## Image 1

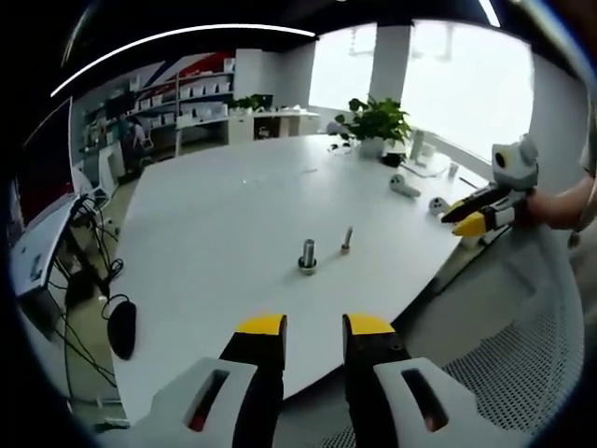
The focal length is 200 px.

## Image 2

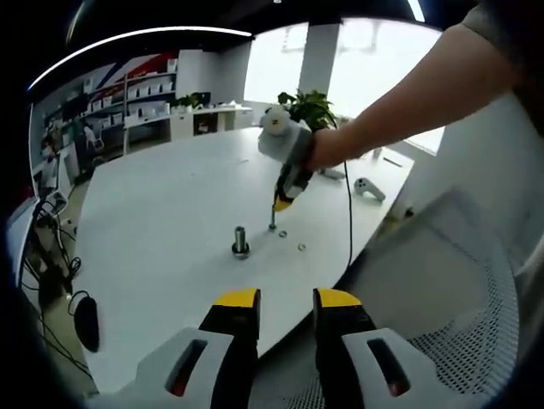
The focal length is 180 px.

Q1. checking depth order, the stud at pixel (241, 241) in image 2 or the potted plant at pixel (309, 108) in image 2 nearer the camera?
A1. the stud

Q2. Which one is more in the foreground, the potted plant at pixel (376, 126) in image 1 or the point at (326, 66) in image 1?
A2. the potted plant at pixel (376, 126) in image 1

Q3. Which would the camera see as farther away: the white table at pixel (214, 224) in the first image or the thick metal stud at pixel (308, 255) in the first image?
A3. the white table

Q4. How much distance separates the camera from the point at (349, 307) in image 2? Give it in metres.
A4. ~0.078 metres

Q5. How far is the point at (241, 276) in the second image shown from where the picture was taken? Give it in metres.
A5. ~0.320 metres

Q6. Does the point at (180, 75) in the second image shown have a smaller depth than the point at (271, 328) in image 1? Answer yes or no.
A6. no

